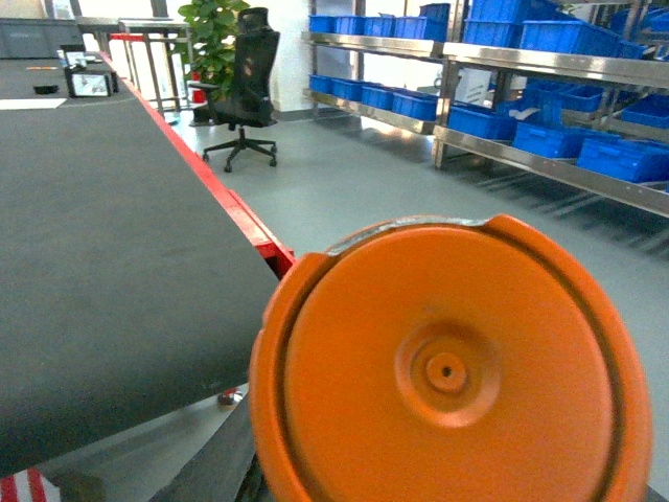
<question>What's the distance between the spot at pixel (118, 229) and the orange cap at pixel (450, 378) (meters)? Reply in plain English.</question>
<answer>The distance from the spot at pixel (118, 229) to the orange cap at pixel (450, 378) is 0.677m.</answer>
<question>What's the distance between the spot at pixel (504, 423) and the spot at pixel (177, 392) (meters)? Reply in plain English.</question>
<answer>The distance from the spot at pixel (504, 423) to the spot at pixel (177, 392) is 0.428m.</answer>
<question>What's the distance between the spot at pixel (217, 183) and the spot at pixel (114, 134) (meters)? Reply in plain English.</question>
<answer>The distance from the spot at pixel (217, 183) to the spot at pixel (114, 134) is 0.491m.</answer>
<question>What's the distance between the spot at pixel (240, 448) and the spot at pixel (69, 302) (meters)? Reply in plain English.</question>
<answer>The distance from the spot at pixel (240, 448) to the spot at pixel (69, 302) is 0.500m.</answer>
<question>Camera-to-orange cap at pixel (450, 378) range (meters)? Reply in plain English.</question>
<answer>The picture puts the orange cap at pixel (450, 378) at a depth of 0.068m.</answer>
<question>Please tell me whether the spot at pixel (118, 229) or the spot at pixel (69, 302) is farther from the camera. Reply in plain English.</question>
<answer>Of the spot at pixel (118, 229) and the spot at pixel (69, 302), the one farther from the camera is the spot at pixel (118, 229).</answer>
